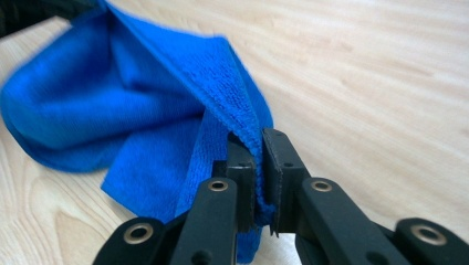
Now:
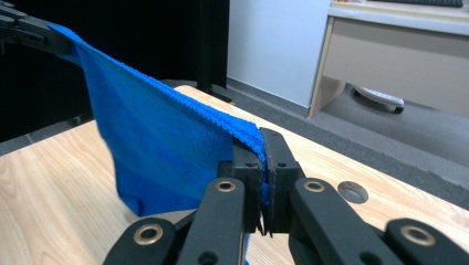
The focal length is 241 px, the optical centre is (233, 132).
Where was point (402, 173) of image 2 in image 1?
out of view
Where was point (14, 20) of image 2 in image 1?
moved
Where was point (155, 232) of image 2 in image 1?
on the gripper
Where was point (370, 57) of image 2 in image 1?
out of view
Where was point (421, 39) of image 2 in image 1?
out of view
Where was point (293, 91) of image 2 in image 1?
out of view
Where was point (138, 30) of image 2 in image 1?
out of view
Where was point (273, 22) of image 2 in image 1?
out of view
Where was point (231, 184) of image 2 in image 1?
on the gripper
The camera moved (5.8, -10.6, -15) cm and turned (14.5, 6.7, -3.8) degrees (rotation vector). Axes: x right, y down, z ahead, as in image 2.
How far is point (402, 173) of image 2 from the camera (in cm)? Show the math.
In image 1: out of view, so can't triangulate
Depth ~ 125.3 cm
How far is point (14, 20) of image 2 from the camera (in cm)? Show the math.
In image 1: it moved, so can't triangulate
Depth ~ 23.3 cm
